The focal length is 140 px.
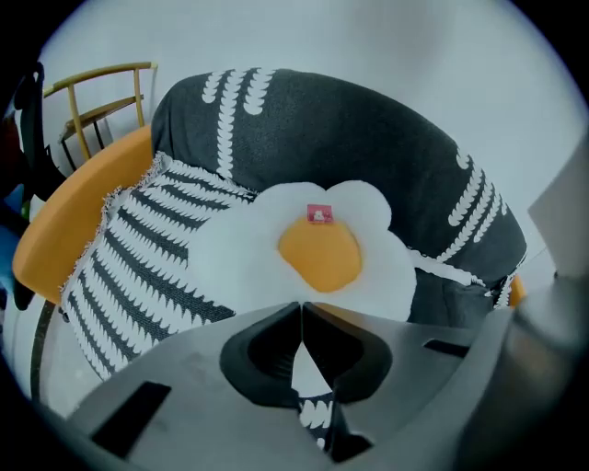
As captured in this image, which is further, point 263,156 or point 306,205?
point 263,156

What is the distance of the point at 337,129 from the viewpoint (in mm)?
213

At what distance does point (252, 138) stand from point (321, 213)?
0.719 feet

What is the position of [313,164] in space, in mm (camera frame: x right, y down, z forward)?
(31, -142, 258)

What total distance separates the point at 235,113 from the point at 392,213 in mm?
406

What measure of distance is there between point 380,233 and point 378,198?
2.49 inches

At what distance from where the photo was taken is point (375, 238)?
0.19m

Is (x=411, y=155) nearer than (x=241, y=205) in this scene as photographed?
Yes

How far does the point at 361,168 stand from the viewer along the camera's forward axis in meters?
0.24

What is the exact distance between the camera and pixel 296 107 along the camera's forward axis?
0.20 meters

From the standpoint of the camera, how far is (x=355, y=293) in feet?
0.50

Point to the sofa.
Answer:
[368,129]

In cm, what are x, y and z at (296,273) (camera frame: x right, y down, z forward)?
(-0.1, 4.4, 15.7)

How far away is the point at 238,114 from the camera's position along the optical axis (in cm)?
22.3

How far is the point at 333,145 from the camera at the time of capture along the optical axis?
9.09 inches

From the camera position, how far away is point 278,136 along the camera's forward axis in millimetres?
240

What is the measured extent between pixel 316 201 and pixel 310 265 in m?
0.11

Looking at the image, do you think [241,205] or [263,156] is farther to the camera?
[241,205]
